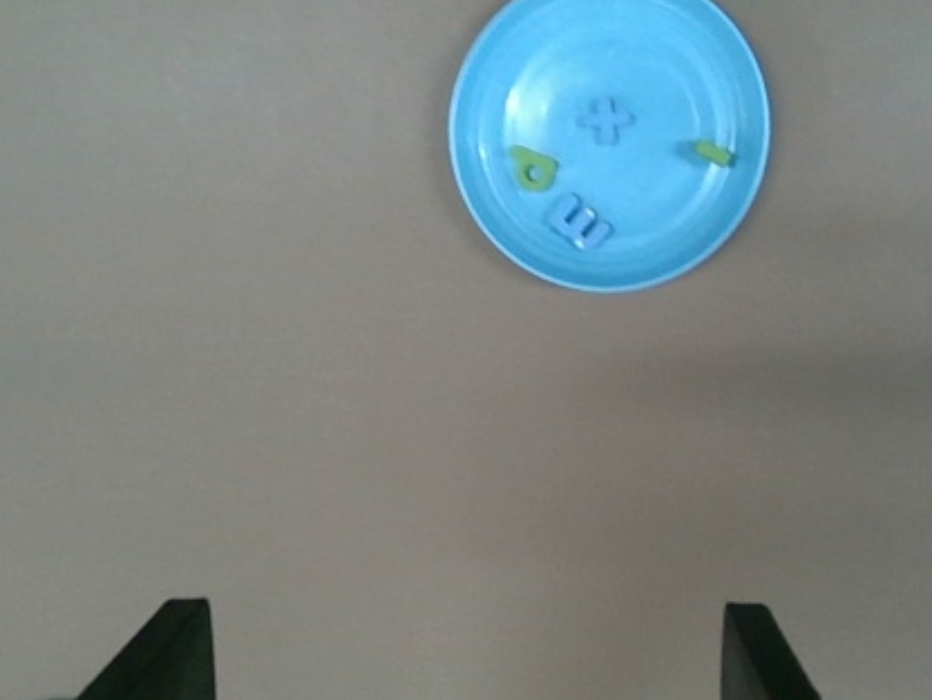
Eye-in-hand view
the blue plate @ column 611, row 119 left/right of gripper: right
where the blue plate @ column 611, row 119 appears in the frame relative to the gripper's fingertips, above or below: above
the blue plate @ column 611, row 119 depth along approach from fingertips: 16.1 inches
